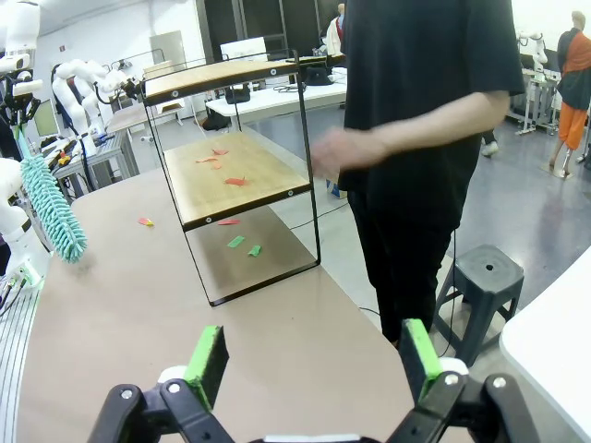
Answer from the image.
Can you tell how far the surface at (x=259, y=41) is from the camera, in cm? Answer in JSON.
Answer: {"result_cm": 495.0}
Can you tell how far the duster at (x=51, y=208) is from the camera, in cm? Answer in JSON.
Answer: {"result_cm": 61.1}
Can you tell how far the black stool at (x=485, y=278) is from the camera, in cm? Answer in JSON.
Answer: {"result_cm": 103.7}
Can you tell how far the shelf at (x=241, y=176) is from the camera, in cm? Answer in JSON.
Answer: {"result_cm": 56.5}
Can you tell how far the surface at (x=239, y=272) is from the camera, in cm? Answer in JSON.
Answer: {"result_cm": 60.2}
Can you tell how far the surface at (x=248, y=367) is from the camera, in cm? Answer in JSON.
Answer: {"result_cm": 42.7}
